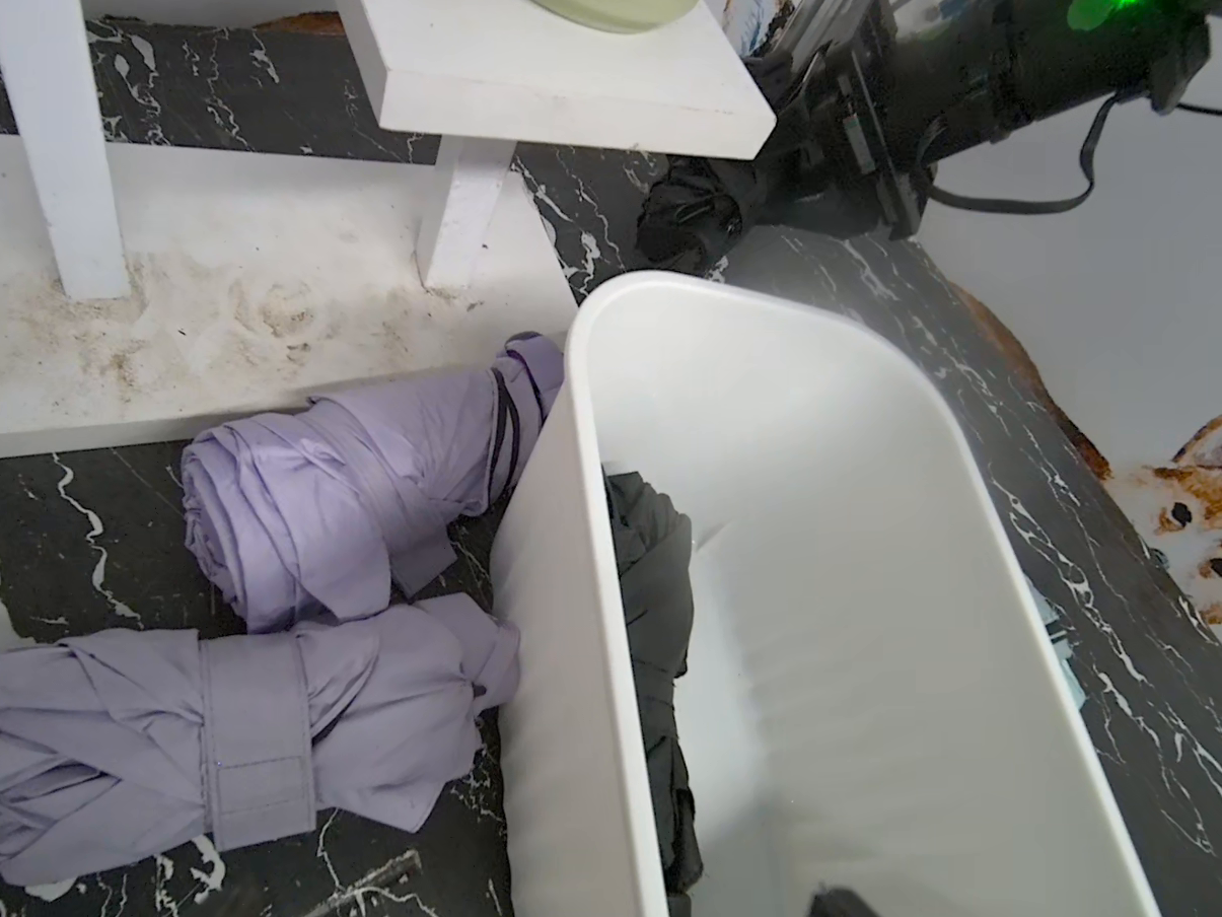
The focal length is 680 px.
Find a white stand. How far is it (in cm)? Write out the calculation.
Pixel: (62, 135)
Opposite edges: (20, 127), (98, 111)
Size in pixels = √((98 − 20)² + (127 − 111)²) = 80 px
True size ≈ 2.5 cm
Distance = focal length × true size ÷ size in pixels = 680 × 2.5 ÷ 80 = 21.2 cm
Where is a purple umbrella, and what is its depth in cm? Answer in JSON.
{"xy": [123, 744], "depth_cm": 18.8}
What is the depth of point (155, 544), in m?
0.268
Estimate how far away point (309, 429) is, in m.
0.250
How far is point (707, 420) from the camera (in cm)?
28.7
